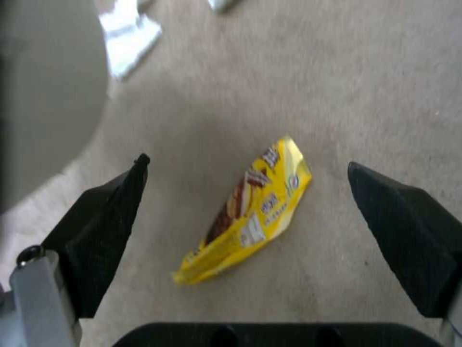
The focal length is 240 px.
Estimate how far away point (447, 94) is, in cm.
28.0
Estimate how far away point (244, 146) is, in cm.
31.4
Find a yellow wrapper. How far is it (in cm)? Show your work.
Pixel: (250, 212)
Edges: (225, 204), (273, 239)
Size in the image = √((273 - 225)² + (239 - 204)²) = 59 px
Physical size ≈ 6.6 cm
Distance from the camera = focal length · physical size / size in the image = 240 · 6.6 / 59 = 26.8 cm
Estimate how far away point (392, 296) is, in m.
0.231
